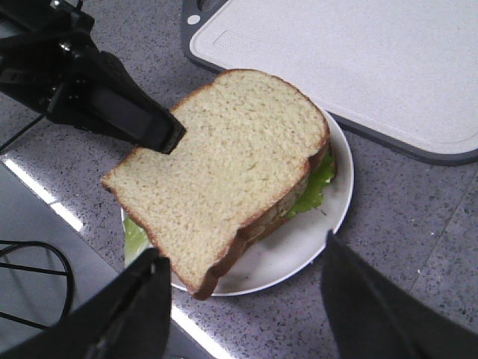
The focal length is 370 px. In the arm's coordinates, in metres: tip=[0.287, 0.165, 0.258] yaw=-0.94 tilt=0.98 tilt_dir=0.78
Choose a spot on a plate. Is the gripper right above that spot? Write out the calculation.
Plate: pixel (271, 261)
Where the gripper would land: (297, 349)
Offset right in the picture ≈ -0.011 m
Offset up in the picture ≈ 0.055 m
Picture right, in the arm's axes = (cos(yaw), sin(yaw)) = (cos(-0.94), sin(-0.94)) = (0.590, -0.808)
Picture up, in the arm's axes = (-sin(yaw), cos(yaw)) = (0.808, 0.590)
Move = offset right × picture right + offset up × picture up = -0.011 × (0.590, -0.808) + 0.055 × (0.808, 0.590) = (0.038, 0.041) m
Target = tip + move = (0.287, 0.165) + (0.038, 0.041) = (0.325, 0.206) m
Length of the move = √(0.038² + 0.041²) = 0.056 m
Lined up (within 0.02 m)? 0.056 ≥ 0.02, so no
